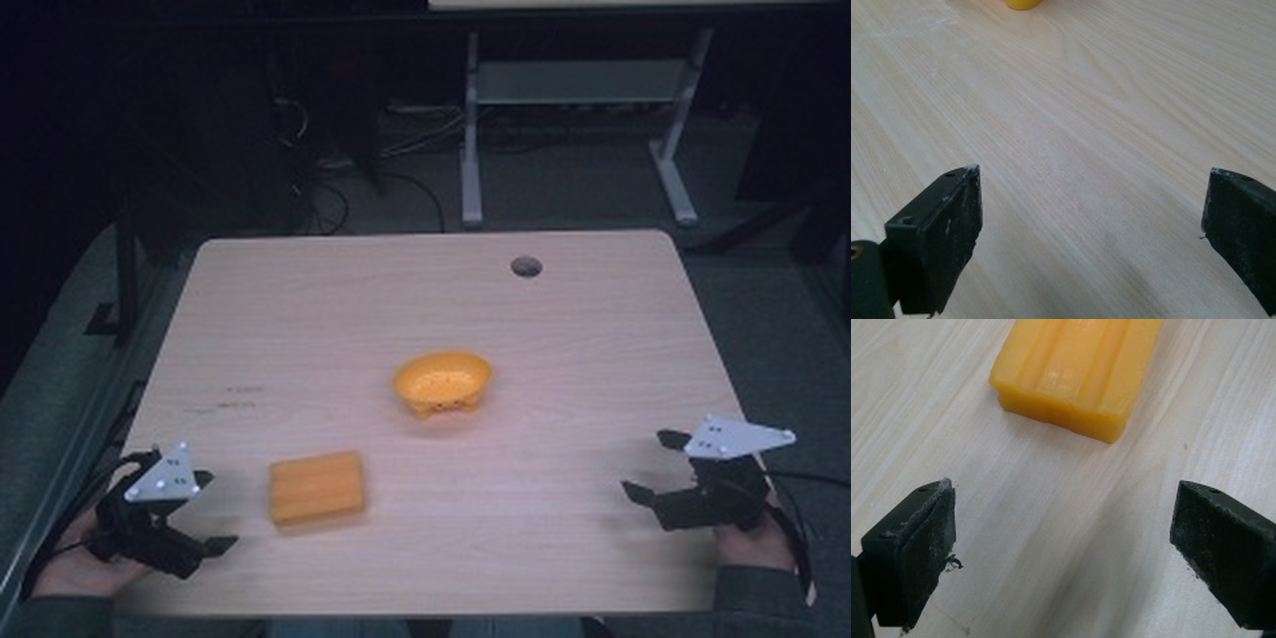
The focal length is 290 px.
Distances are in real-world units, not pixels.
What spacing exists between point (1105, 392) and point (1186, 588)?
9.8 centimetres

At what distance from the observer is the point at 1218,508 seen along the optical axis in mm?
80

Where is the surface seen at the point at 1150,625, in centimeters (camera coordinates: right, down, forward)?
(3.9, 6.7, 13.4)

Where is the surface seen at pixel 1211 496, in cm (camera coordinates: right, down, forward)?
(4.2, 0.5, 8.6)

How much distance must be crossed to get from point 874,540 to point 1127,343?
0.133 meters

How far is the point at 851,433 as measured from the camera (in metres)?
0.163

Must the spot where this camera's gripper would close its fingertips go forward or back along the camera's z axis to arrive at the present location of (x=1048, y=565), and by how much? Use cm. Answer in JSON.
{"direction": "forward", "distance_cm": 2.8}

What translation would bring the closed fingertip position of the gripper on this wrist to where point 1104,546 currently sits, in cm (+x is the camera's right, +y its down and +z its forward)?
(2.0, 2.6, 3.0)

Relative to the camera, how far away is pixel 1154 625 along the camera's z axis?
0.134 meters

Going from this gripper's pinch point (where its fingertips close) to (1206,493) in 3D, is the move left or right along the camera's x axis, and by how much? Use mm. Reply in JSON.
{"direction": "right", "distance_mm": 42}

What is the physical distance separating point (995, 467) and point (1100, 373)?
2.82 inches

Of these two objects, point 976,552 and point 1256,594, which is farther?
point 976,552

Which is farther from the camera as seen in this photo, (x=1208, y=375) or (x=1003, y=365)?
(x=1208, y=375)

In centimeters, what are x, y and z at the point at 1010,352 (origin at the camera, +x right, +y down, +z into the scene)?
(-2.6, -6.2, 14.0)

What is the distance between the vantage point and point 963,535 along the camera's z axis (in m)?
0.146

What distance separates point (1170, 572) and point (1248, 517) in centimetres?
7.4

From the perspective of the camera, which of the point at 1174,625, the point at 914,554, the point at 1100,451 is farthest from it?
the point at 1100,451

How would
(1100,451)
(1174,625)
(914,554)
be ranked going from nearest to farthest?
(914,554) < (1174,625) < (1100,451)

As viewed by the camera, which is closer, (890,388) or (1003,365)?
(1003,365)

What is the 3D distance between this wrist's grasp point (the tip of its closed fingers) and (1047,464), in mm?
45

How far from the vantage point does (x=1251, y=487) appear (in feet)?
0.495

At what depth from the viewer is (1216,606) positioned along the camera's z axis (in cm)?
13.6

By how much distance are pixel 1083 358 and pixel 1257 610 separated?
11.6 centimetres

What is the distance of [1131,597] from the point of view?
0.137 meters

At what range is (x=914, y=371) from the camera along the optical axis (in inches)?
6.85

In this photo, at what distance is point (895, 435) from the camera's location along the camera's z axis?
0.532 feet

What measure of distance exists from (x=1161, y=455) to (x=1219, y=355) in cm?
7.1
